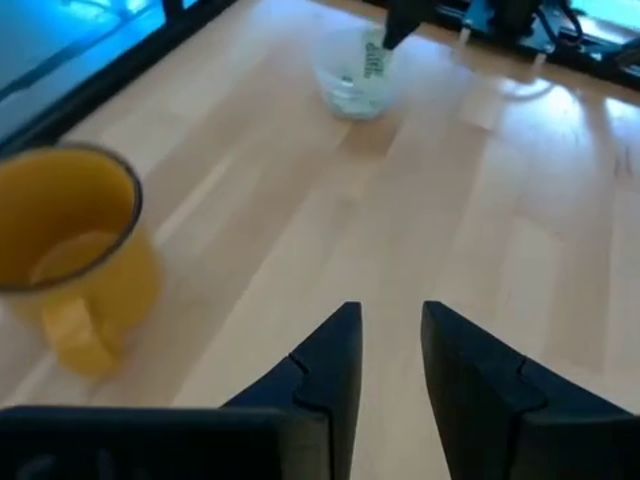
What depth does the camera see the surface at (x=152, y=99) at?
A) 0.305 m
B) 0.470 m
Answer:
B
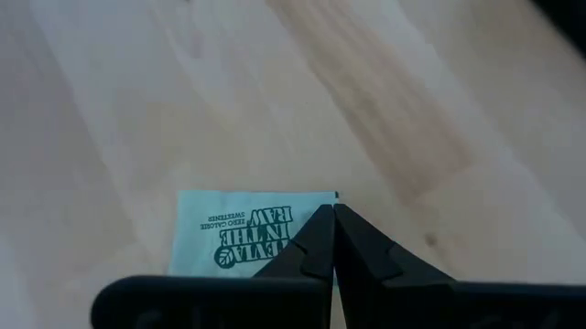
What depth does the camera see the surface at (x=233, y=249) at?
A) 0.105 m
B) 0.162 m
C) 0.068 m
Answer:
A
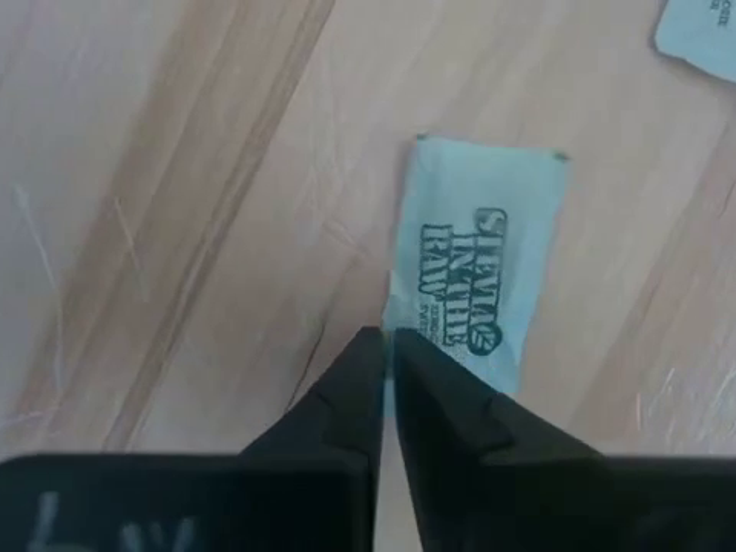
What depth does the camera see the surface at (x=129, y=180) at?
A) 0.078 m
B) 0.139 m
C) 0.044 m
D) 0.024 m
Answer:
A
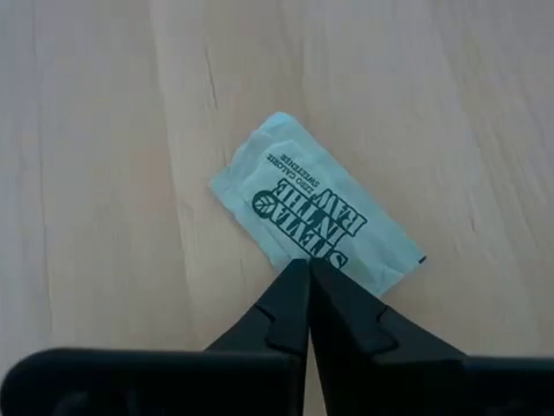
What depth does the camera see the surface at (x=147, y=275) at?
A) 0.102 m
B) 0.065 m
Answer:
A
